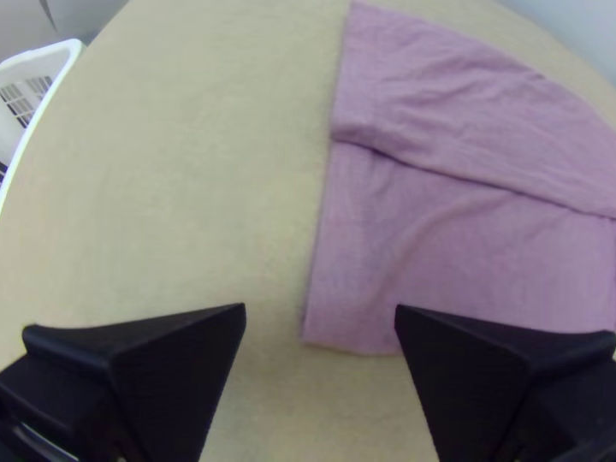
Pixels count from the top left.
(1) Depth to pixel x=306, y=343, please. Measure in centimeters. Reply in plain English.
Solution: Pixel x=306, y=343 sits 13.8cm from the camera.
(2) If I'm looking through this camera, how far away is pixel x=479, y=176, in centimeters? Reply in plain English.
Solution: The camera is separated from pixel x=479, y=176 by 17.0cm.
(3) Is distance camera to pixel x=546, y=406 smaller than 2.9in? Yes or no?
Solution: yes
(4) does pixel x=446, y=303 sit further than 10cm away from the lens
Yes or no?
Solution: yes
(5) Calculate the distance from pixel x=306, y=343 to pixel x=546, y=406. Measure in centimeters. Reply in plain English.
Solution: The Euclidean distance from pixel x=306, y=343 to pixel x=546, y=406 measures 11.7cm.
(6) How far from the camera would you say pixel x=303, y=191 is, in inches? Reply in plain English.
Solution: Pixel x=303, y=191 sits 6.3in from the camera.
